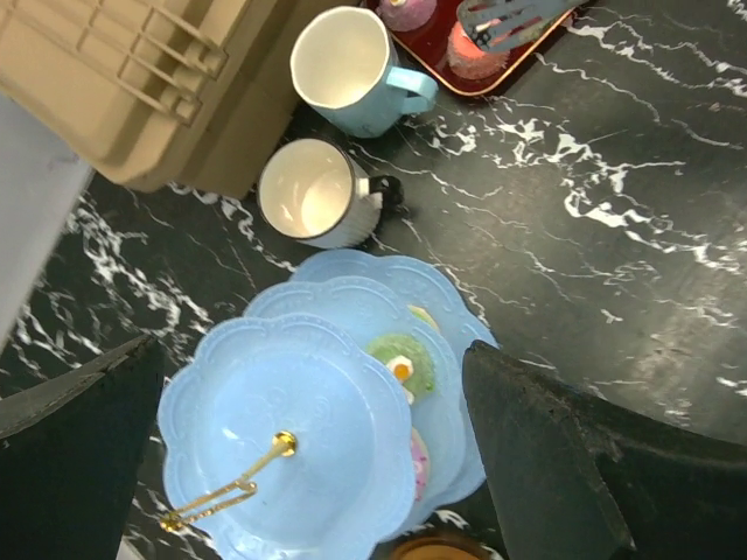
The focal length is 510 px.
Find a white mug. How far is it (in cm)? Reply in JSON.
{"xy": [322, 201], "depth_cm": 41.7}
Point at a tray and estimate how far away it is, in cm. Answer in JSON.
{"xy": [421, 41], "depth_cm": 48.2}
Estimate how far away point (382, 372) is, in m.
0.28
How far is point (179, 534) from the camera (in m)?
0.56
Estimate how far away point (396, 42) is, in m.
0.49
